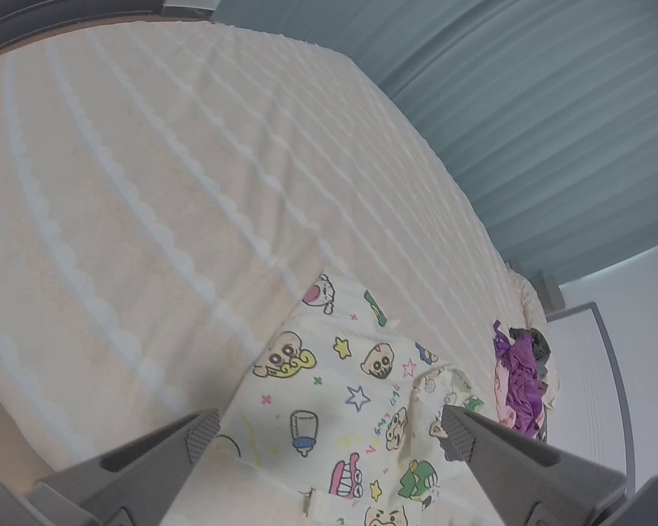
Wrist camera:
depth from camera for the spot at (431, 117)
I need it in centimeters. Tell me briefly.
124.0 cm or so.
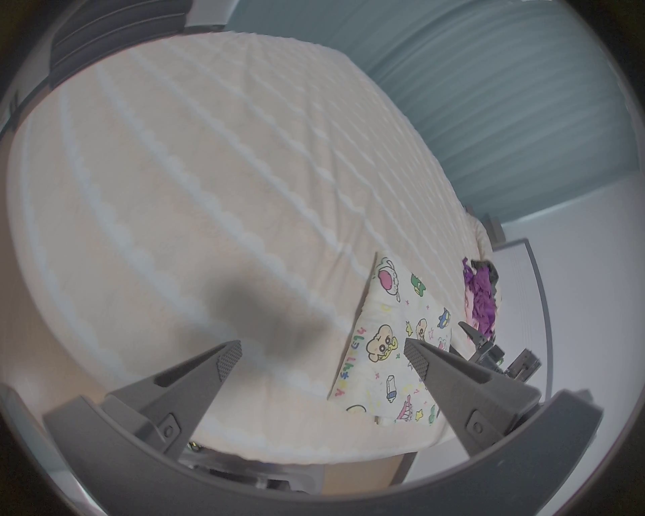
depth from camera for the spot at (308, 339)
I need it in centimeters. Tell me briefly.
16.6 cm or so.
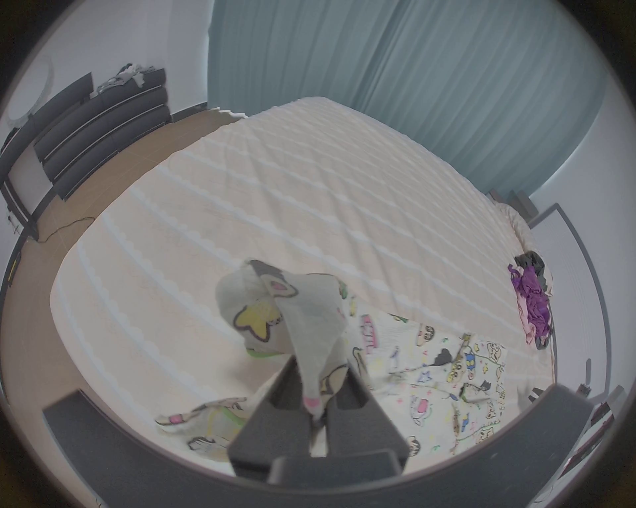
depth from camera for the spot at (301, 187)
I need it in centimeters. Tell me briefly.
33.3 cm or so.
